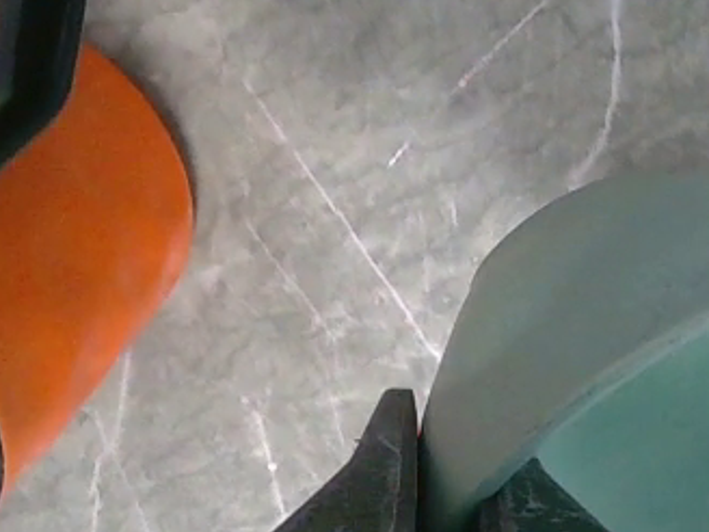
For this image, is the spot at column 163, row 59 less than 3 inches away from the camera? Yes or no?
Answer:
no
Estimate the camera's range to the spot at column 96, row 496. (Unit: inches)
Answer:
The estimated depth of the spot at column 96, row 496 from the camera is 11.3 inches.
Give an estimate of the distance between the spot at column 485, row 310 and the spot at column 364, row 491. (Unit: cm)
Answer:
The distance separating the spot at column 485, row 310 and the spot at column 364, row 491 is roughly 4.0 centimeters.
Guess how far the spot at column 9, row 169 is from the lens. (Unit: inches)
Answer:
From where the picture was taken, the spot at column 9, row 169 is about 6.2 inches away.
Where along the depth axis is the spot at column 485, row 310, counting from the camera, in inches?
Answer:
From the viewpoint of this photo, the spot at column 485, row 310 is 5.0 inches away.
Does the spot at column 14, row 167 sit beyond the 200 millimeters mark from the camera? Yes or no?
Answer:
no
